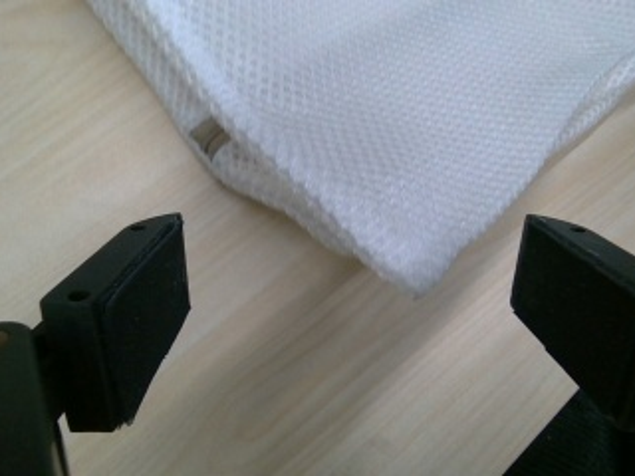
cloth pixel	x=419, y=119
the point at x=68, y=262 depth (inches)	6.2
